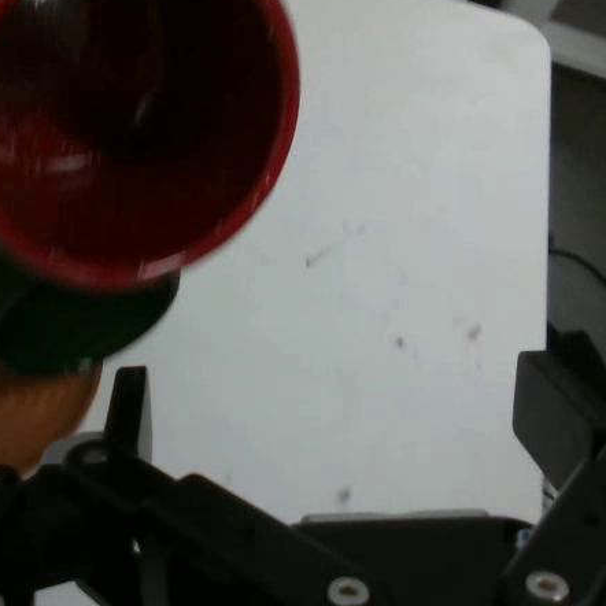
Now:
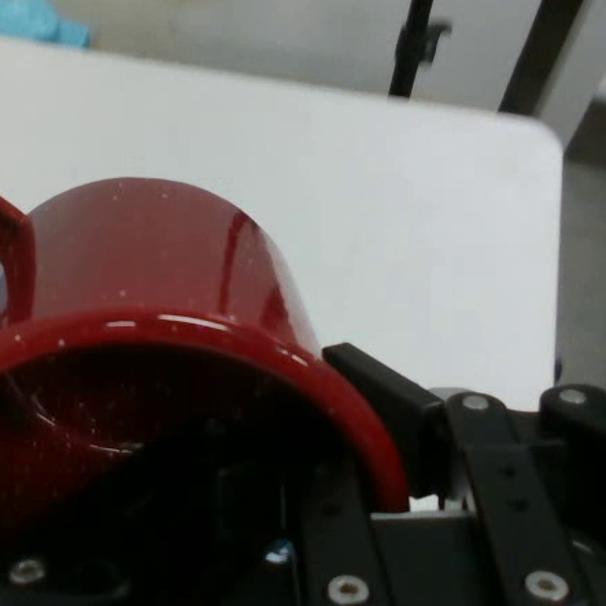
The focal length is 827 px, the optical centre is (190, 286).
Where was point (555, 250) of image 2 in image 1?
[549, 135]
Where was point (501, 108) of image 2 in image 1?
hidden
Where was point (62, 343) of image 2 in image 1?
moved
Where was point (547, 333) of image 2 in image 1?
[544, 203]
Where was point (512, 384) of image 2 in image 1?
[515, 242]
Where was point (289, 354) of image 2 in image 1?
moved
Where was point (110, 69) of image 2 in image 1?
out of view
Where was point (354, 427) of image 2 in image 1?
moved
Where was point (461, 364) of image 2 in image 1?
[470, 221]
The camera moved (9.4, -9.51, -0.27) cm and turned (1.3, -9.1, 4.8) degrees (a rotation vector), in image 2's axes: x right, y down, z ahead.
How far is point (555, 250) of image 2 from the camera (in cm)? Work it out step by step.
Match in image 1: (549, 135)
Lens distortion: small
Corrected for the turn = (549, 135) rotated by (-1.3, 9.1, -4.8) degrees = (701, 104)
Parallax in x = 701 - 555 = 146 px
Pixels from centre = 701 - 190 = 511 px
Depth = (focal length * move right - pixels from centre * move ahead) / parallax = (827 * 9.4 - 511 * (-0.27)) / 146 = (7773.8 - (-137.97)) / 146 = 7911.77 / 146 = 54.2 cm
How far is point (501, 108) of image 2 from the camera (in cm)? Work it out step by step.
Match in image 1: hidden, so can't triangulate
Depth ~ 115.6 cm
